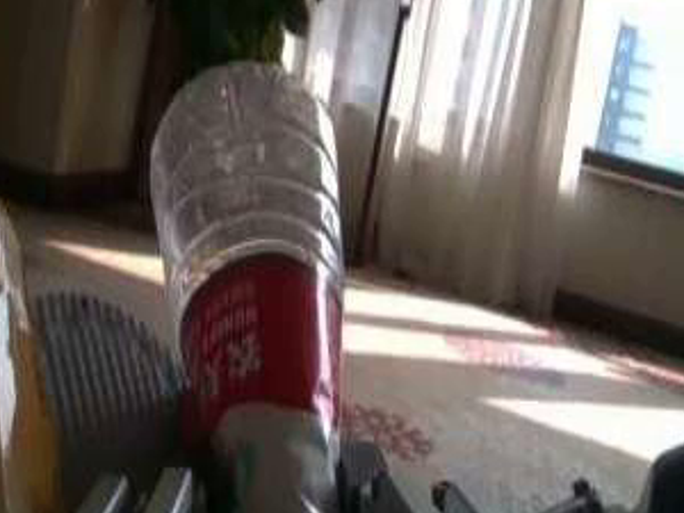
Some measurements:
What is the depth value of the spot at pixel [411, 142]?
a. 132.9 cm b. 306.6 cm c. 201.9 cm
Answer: b
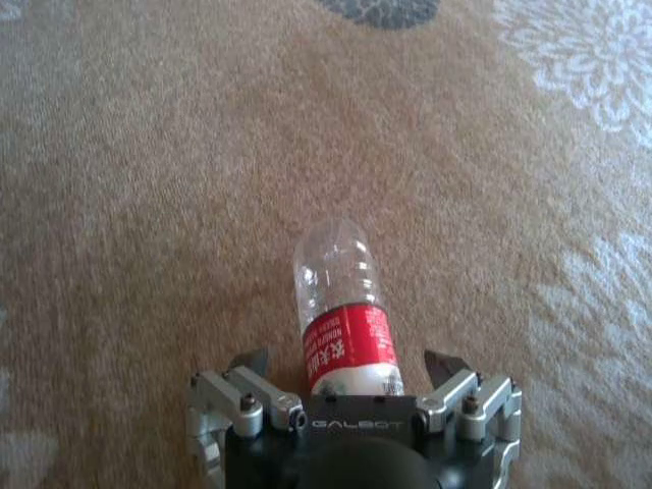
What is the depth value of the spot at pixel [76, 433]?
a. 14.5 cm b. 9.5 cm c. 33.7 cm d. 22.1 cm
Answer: d
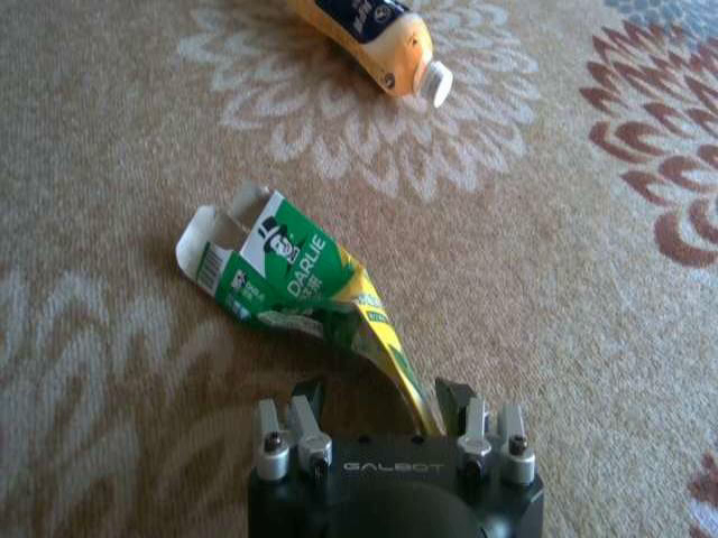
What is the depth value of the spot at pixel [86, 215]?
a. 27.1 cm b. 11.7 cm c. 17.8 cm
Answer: a
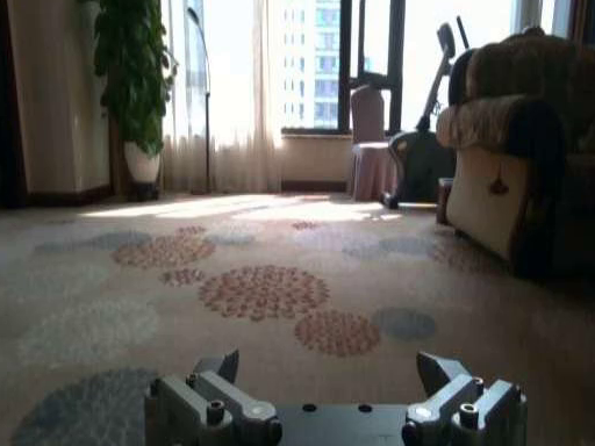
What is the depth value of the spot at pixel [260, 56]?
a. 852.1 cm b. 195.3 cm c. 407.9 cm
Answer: c
